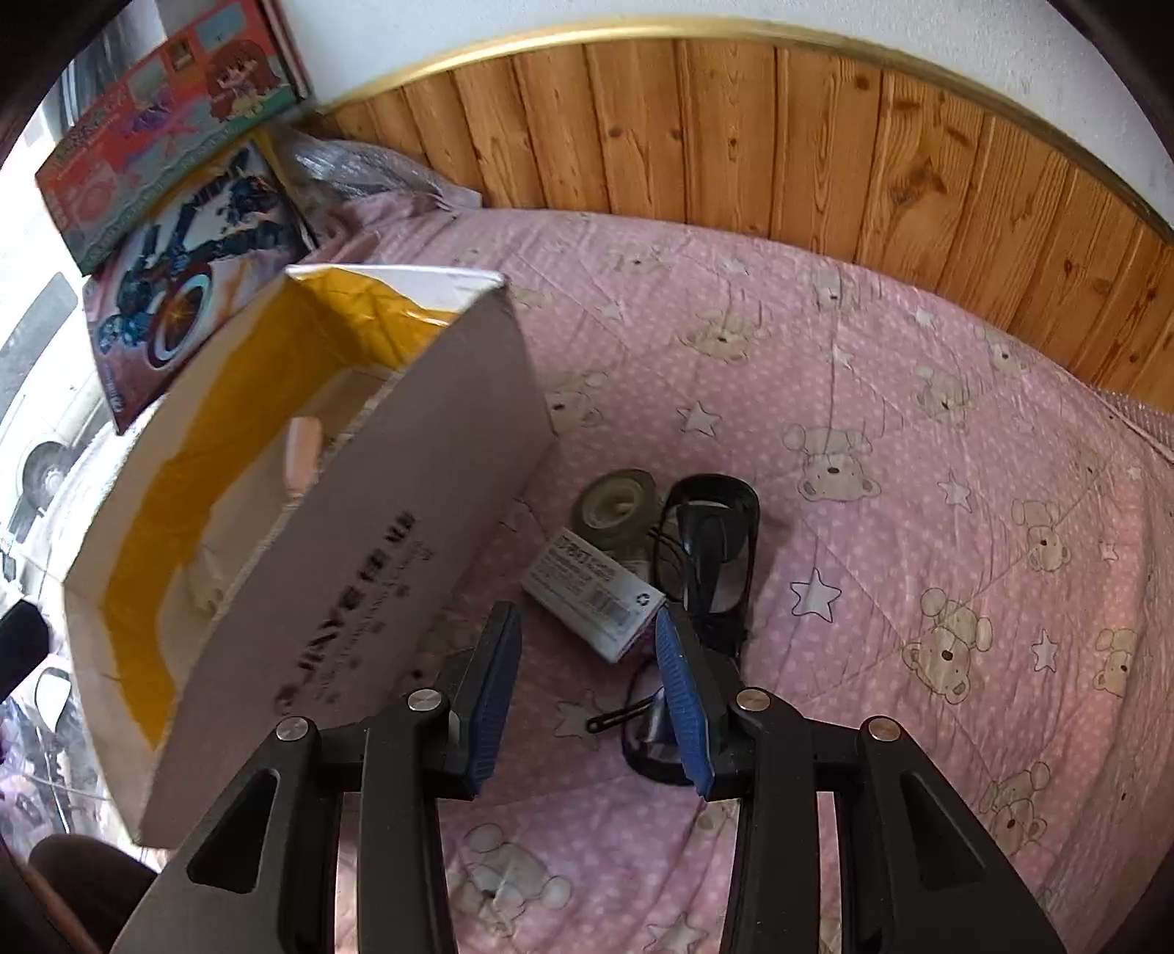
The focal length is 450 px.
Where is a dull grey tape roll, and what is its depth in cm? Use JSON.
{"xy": [617, 508], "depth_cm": 23.5}
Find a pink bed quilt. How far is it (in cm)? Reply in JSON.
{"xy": [968, 541], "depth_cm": 20.1}
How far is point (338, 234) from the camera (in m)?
0.487
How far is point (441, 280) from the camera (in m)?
0.200
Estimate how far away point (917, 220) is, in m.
0.266
